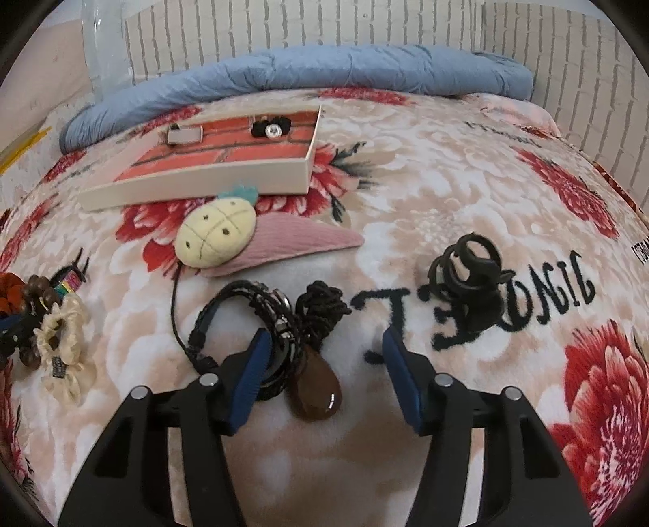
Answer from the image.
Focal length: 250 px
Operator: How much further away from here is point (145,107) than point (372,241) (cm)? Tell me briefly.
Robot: Around 37.5 cm, I think.
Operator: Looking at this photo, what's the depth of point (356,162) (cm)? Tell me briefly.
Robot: About 27.3 cm.
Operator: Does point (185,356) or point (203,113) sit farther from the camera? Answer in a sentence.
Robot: Point (203,113) is the farther one.
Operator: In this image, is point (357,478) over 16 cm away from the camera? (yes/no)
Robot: No.
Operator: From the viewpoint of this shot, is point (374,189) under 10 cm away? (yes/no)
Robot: No.
